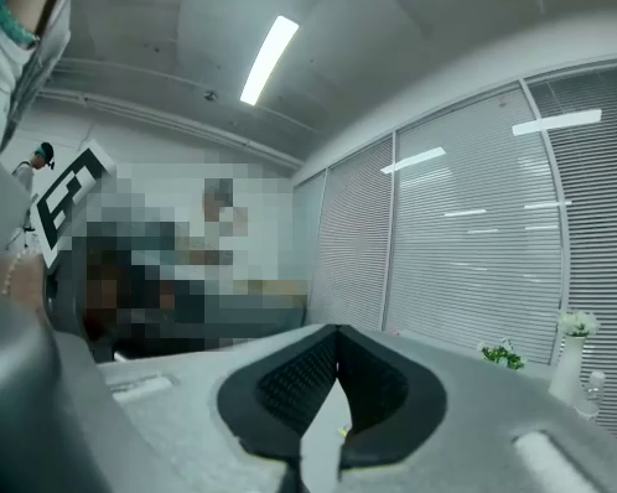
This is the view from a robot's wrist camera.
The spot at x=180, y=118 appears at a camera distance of 217 centimetres.
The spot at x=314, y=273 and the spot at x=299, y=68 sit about 287 centimetres from each other.
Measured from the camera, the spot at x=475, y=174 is 84 centimetres away.
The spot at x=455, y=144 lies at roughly 96 centimetres from the camera.
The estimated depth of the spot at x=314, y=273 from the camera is 229 centimetres.
